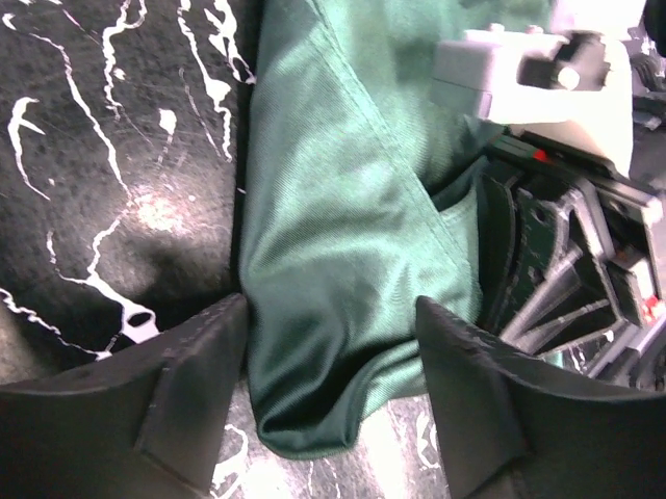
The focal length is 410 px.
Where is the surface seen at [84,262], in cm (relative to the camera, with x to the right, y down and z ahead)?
(-7.6, 0.3, 12.2)

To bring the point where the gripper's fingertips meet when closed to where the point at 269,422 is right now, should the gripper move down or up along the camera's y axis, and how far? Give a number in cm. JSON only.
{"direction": "down", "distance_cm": 4.4}

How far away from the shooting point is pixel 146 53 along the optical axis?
4.99 inches

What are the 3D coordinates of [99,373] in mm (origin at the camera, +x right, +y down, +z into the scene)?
(-44, 22, 75)

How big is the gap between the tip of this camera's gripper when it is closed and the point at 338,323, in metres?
0.017

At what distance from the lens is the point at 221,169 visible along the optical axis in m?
0.144

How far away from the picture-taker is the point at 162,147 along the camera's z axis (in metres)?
0.132

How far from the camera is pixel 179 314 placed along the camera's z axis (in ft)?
0.461

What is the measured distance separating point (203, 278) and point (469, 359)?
94 mm

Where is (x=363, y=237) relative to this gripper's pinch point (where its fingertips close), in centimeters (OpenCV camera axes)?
(1.4, -2.6, 1.7)

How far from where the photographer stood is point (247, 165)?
146mm

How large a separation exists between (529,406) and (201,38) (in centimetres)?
14.3

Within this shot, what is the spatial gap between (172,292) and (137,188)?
0.119 feet

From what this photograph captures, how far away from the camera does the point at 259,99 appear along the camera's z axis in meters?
0.139

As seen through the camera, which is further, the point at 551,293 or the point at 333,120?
the point at 551,293

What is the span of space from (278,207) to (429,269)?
0.083 meters

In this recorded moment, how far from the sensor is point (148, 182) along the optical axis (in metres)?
0.131

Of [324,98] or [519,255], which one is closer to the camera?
[324,98]

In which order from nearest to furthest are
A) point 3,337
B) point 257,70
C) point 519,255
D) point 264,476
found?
point 3,337 → point 257,70 → point 264,476 → point 519,255

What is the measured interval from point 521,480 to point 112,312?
4.74 inches

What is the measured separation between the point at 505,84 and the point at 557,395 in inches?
4.04

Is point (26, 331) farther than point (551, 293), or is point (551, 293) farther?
point (551, 293)

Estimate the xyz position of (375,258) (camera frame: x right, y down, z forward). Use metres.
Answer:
(0.017, 0.002, 0.170)

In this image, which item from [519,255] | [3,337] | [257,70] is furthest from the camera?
[519,255]

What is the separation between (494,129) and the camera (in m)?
0.217

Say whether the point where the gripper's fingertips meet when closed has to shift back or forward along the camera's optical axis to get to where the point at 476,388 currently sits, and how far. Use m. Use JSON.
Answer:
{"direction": "back", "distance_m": 0.057}

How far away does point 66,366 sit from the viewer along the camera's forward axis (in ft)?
0.400
